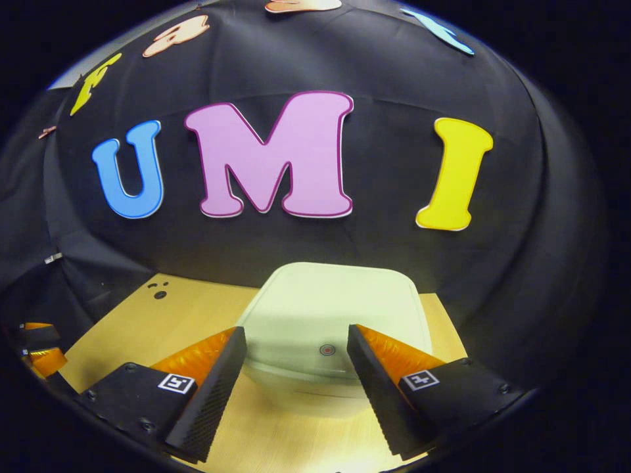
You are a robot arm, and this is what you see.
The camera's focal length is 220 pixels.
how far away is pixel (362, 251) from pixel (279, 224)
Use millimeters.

206

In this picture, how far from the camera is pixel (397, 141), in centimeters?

34.4

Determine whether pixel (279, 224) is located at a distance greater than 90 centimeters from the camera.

Nope

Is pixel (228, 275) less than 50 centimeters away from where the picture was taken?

Nope

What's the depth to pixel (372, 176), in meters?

0.389

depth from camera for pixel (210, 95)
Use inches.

11.9

